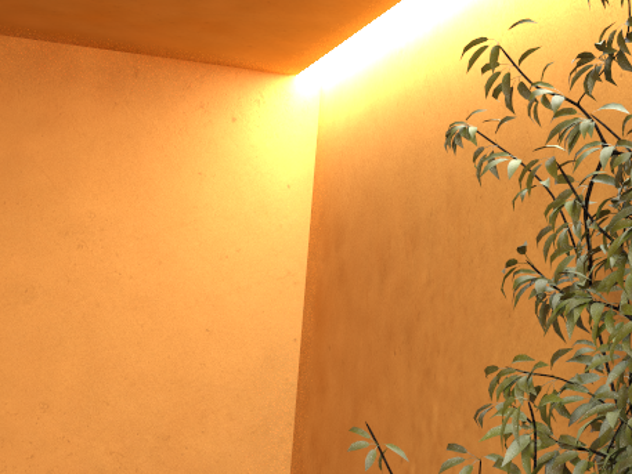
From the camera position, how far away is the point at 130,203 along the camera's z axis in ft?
18.5

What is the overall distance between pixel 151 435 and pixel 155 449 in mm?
68

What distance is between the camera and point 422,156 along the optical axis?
449cm

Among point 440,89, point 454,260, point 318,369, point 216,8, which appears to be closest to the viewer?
point 454,260

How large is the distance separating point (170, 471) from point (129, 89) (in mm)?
1777

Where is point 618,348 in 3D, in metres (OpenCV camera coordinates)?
(0.59, 0.22, 2.41)

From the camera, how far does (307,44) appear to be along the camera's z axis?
528cm

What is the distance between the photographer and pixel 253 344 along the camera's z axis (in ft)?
18.9

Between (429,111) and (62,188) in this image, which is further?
(62,188)

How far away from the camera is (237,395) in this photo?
18.8ft

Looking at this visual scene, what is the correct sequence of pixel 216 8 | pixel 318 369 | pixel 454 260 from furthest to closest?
1. pixel 318 369
2. pixel 216 8
3. pixel 454 260

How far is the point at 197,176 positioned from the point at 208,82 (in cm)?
44

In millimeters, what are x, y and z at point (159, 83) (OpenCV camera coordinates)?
(-722, -704, 5724)

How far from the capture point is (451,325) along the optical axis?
4059 millimetres

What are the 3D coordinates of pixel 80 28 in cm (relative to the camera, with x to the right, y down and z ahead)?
(-100, -88, 530)

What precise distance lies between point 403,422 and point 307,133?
6.35ft

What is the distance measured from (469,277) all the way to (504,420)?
171 centimetres

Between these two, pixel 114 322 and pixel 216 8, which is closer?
pixel 216 8

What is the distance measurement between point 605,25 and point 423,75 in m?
1.34

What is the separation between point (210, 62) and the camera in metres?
5.77

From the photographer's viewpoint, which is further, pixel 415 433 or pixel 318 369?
pixel 318 369

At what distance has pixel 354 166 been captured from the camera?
5.28 metres

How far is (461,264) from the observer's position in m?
4.03
